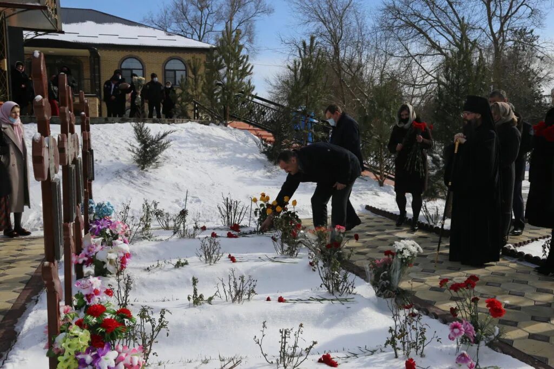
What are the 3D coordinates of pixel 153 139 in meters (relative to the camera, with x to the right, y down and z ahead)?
(-2.60, -0.95, 10.70)

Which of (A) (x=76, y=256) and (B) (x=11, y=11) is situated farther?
(B) (x=11, y=11)

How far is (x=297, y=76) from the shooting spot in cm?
1380

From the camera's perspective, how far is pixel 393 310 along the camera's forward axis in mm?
4305

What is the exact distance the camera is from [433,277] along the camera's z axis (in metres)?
5.32

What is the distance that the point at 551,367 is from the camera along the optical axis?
329 cm

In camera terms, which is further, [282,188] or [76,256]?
[282,188]

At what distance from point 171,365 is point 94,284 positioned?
2.47 feet

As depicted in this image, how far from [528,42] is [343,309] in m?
23.7

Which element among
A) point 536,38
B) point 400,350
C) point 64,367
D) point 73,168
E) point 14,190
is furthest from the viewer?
point 536,38

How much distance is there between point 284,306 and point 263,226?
2006 mm

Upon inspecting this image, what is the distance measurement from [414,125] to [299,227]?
2791mm

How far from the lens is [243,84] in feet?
48.2

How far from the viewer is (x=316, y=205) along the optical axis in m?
6.03

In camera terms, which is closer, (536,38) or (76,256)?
(76,256)

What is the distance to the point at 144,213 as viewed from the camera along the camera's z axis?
8.52 meters

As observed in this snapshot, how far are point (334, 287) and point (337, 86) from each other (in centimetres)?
2605

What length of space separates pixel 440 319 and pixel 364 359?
101 cm

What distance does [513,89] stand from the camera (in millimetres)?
21703

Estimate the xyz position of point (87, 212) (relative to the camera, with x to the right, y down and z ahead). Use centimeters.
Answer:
(-216, 32, 578)

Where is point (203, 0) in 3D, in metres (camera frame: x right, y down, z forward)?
(-5.92, -14.75, 40.66)

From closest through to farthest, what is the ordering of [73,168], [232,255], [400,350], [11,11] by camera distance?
[400,350] < [73,168] < [232,255] < [11,11]

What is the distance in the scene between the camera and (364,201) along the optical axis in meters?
10.6
